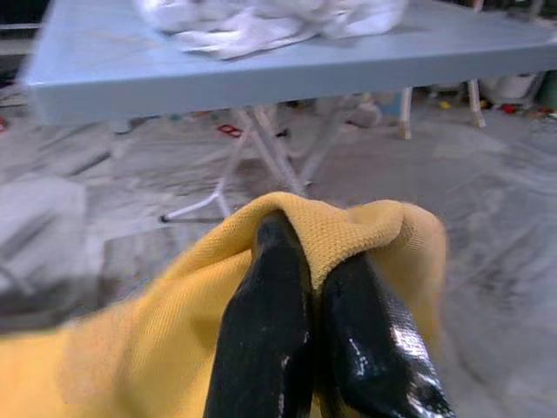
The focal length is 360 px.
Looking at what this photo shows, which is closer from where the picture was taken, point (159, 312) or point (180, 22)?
point (159, 312)

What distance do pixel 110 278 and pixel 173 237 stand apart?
0.239m

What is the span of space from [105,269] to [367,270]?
1206 millimetres

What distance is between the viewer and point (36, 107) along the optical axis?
0.341 metres

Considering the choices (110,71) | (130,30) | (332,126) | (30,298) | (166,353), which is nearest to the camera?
(166,353)

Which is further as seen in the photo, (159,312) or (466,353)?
(466,353)

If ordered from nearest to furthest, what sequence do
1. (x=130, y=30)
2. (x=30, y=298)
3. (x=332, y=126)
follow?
(x=130, y=30) → (x=332, y=126) → (x=30, y=298)

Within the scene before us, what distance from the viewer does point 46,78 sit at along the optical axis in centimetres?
33.3

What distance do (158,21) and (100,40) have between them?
0.076m

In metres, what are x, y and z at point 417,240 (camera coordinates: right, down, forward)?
(0.037, 0.009, 0.098)

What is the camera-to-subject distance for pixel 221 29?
1.382 ft

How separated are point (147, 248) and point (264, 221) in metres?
1.200

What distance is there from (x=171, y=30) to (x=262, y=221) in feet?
1.503

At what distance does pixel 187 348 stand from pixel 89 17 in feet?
1.774

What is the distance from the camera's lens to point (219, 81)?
0.393 meters

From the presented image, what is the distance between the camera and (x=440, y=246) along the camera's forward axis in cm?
11.0

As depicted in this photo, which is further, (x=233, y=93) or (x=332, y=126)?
(x=332, y=126)

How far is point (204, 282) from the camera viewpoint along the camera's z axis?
9.8 centimetres

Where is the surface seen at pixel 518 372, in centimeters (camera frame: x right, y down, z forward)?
(60.5, 41.7, 90.3)

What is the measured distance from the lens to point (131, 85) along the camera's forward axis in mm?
362

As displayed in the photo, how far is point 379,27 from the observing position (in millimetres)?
546

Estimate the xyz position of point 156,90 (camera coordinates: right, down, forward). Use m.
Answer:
(-0.133, -0.126, 0.374)

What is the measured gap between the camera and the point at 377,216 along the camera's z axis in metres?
0.084
